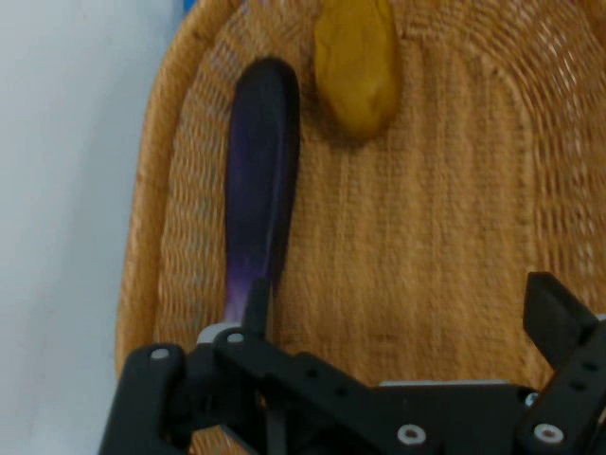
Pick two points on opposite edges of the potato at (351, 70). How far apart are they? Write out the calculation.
Actual size ~ 5.0 cm
Opposite edges: (314, 70), (401, 70)
Size in the image = 401 - 314 = 87 px
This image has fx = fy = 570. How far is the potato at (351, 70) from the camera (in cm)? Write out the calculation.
Depth = focal length * actual size / size in the image = 570 * 5.0 / 87 = 32.8 cm
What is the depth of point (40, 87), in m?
0.403
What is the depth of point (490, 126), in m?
0.337
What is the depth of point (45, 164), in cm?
39.4
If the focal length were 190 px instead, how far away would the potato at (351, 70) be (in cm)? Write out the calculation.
Depth = focal length * actual size / size in the image = 190 * 5.0 / 87 = 10.9 cm
